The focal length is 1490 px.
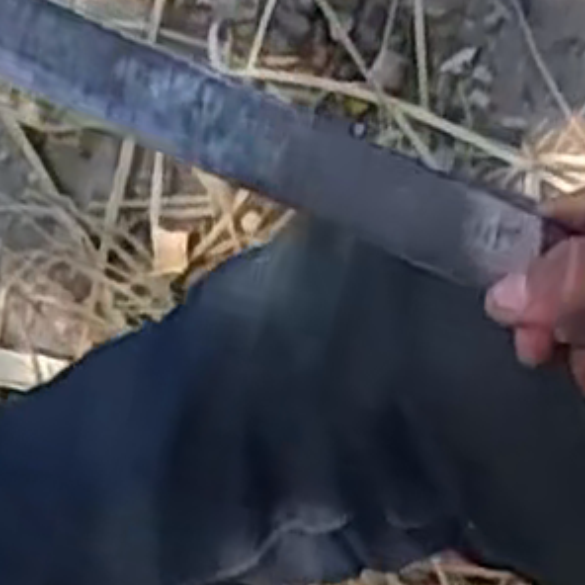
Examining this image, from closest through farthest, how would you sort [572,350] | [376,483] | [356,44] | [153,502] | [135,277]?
[572,350] < [376,483] < [153,502] < [135,277] < [356,44]

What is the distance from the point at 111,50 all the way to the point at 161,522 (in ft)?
0.65

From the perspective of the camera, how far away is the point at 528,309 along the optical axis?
442 millimetres

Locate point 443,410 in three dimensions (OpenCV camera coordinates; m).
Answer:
(0.052, 0.040, 0.512)

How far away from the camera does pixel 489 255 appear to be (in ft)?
1.61

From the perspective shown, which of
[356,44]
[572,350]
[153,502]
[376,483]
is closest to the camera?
[572,350]

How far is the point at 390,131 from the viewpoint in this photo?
96.6cm

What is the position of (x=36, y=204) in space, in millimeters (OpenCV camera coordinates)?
(-160, -54, 958)

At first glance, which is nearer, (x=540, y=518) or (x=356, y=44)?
(x=540, y=518)

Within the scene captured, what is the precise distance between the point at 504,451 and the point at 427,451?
3.1cm

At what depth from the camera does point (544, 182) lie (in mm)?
937

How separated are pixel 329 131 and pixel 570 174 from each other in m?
0.48

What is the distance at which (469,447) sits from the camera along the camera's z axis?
0.51 m

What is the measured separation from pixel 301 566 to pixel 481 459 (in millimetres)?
125

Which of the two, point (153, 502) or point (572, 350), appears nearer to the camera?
point (572, 350)

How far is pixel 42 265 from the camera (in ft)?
3.06

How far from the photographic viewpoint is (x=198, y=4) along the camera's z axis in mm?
1033

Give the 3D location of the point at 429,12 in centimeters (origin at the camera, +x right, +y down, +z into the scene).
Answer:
(9.4, -19.0, 103.6)

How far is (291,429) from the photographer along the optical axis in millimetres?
571

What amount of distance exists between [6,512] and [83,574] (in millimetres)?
43

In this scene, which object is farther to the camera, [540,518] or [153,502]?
[153,502]

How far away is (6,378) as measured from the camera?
891mm

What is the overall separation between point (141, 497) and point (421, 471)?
13.9 centimetres
